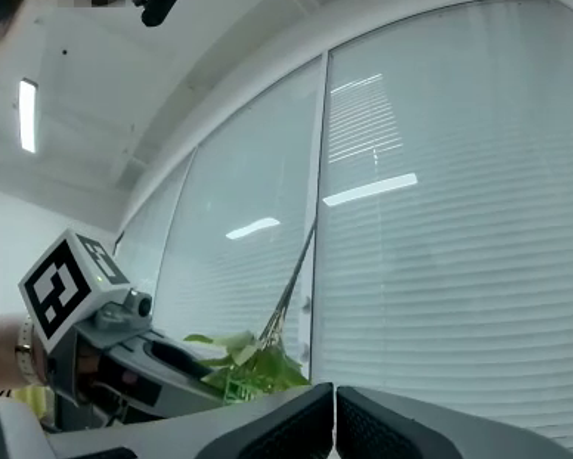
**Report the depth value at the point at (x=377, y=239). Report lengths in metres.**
0.445

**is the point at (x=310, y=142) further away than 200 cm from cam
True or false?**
False.

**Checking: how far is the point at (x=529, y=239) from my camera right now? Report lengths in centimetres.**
24.2

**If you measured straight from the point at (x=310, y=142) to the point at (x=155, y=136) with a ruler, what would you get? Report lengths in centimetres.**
279.3

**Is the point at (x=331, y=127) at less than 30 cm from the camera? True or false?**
False.

